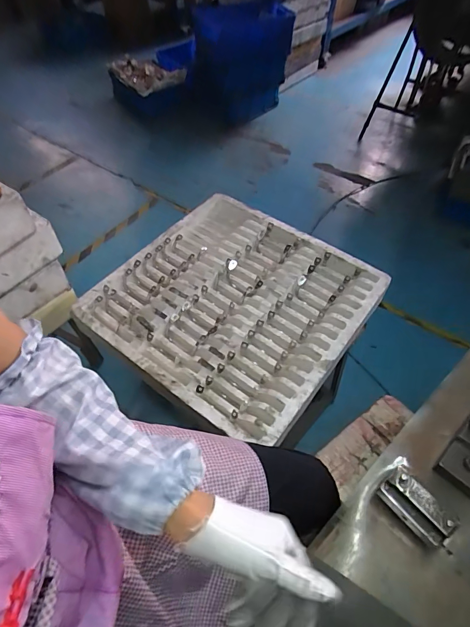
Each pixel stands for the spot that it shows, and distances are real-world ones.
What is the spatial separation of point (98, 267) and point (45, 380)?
1.507 meters

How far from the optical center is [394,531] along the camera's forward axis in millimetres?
412

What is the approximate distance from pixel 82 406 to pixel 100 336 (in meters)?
0.504

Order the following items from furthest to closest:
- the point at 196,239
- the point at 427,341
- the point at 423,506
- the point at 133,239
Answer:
the point at 133,239
the point at 427,341
the point at 196,239
the point at 423,506

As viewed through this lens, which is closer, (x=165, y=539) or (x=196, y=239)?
(x=165, y=539)

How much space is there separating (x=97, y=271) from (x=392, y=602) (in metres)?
1.662

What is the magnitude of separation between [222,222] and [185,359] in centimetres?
46.8

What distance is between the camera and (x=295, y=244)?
40.59 inches

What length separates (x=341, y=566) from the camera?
0.394m

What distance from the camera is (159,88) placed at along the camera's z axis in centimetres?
243.0

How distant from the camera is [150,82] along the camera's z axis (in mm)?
2521

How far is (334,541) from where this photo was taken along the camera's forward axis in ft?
1.356

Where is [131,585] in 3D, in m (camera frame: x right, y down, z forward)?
(-0.114, 0.299, 0.424)

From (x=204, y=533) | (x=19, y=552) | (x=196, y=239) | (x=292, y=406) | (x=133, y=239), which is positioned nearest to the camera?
(x=19, y=552)

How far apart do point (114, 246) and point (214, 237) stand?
3.198ft

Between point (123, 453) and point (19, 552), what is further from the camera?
point (123, 453)

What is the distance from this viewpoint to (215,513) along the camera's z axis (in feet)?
1.031

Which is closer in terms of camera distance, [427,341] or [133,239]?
[427,341]

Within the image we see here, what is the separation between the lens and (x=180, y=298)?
2.950 feet

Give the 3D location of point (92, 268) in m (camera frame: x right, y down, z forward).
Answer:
(-0.654, -0.208, 1.773)

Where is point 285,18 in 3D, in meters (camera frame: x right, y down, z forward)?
(0.297, -1.720, 2.249)

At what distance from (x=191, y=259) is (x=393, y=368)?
3.017ft

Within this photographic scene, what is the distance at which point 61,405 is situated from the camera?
0.362 m
